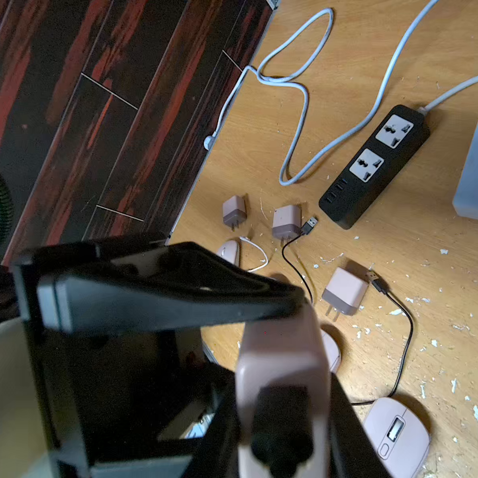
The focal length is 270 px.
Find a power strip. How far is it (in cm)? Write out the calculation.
Pixel: (401, 133)
Endpoints: (358, 152), (392, 179)
Size in the image = √((392 - 358)² + (179 - 152)²) = 43 px
Physical size ≈ 5.5 cm
Distance from the camera = focal length × physical size / size in the image = 270 × 5.5 / 43 = 34.5 cm
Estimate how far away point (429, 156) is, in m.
0.330
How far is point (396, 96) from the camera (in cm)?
37.8
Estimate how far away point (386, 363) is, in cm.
30.1
